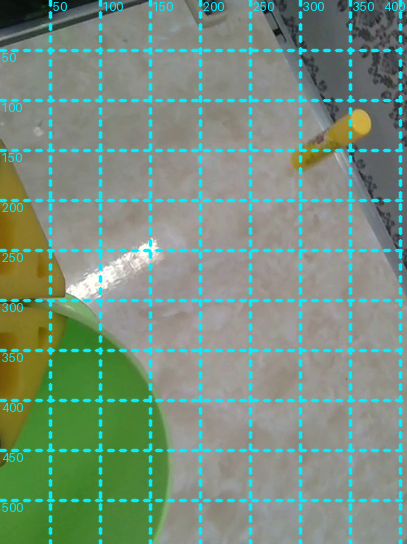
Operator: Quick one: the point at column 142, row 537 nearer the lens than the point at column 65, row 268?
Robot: yes
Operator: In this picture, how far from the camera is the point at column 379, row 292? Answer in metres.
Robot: 0.531
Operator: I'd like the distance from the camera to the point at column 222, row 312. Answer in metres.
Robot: 0.444
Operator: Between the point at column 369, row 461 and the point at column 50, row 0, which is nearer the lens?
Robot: point at column 50, row 0
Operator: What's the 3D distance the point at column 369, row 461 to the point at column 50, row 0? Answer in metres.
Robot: 0.609
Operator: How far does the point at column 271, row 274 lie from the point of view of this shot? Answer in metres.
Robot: 0.473
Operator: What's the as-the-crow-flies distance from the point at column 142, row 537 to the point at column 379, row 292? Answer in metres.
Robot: 0.495
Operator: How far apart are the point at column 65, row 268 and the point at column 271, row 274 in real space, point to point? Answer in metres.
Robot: 0.224
